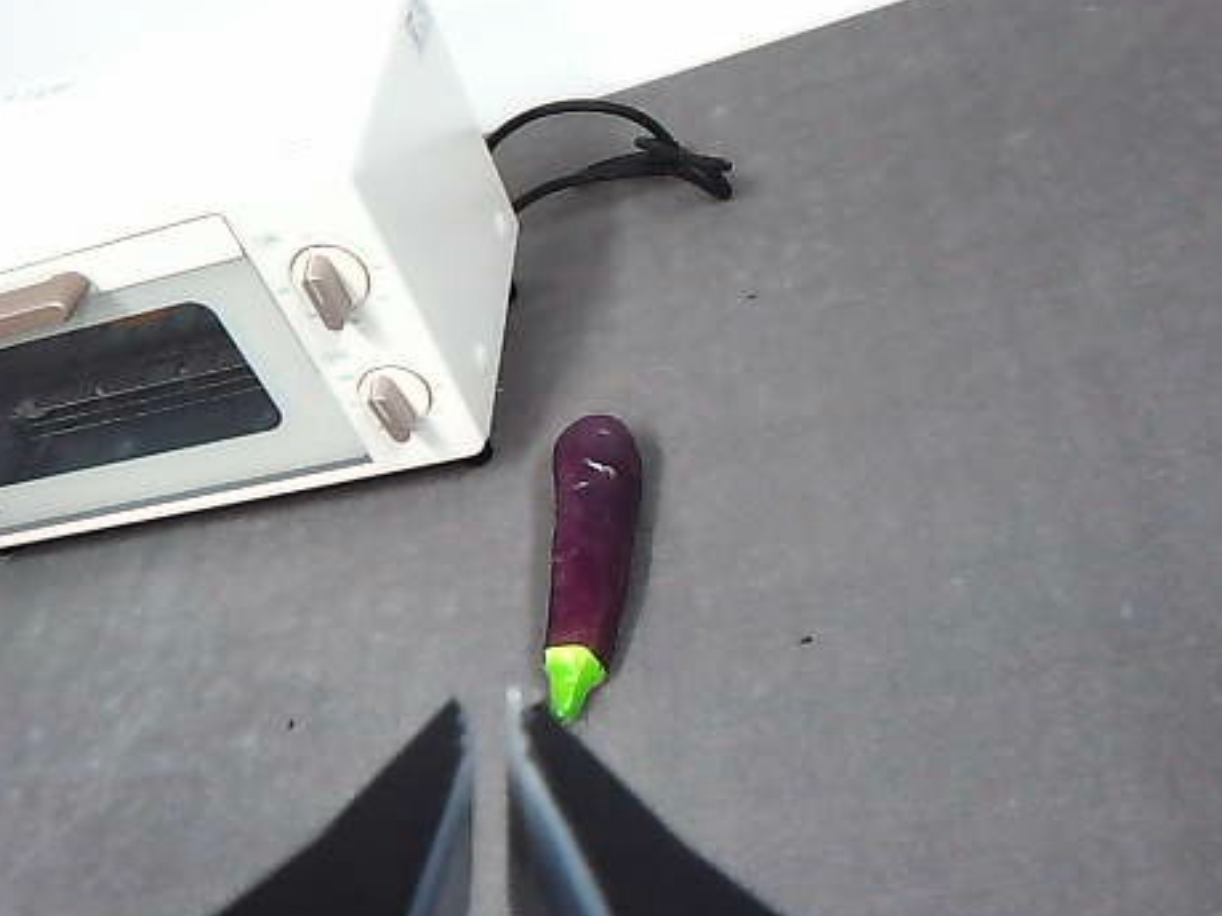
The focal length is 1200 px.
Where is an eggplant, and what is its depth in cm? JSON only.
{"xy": [589, 531], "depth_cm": 55.1}
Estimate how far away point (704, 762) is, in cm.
49.0
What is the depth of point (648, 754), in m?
0.502
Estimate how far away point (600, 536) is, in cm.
55.0
